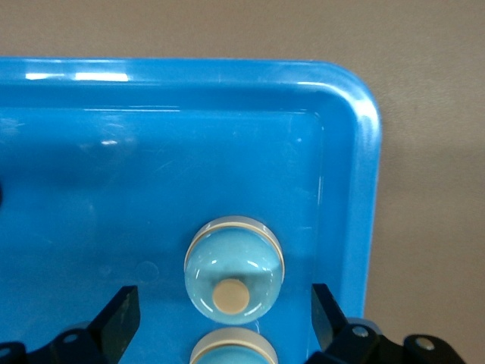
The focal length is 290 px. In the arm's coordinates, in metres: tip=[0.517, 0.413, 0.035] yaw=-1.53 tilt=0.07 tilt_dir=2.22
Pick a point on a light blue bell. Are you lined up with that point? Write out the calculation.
Light blue bell: pixel (236, 267)
Where the gripper would land: (224, 290)
Offset right in the picture ~ 0.007 m
Offset up in the picture ~ 0.015 m
Picture right, in the arm's axes = (cos(yaw), sin(yaw)) = (cos(-1.53), sin(-1.53)) = (0.041, -0.999)
Picture up, in the arm's axes = (-sin(yaw), cos(yaw)) = (0.999, 0.041)
Move = offset right * picture right + offset up * picture up = 0.007 * (0.041, -0.999) + 0.015 * (0.999, 0.041) = (0.015, -0.006) m
Goal = tip + move = (0.517, 0.413) + (0.015, -0.006) = (0.532, 0.407) m
Length of the move = sqrt(0.015**2 + (-0.006)**2) = 0.016 m
Lined up (within 0.02 m)? 0.016 < 0.02, so yes
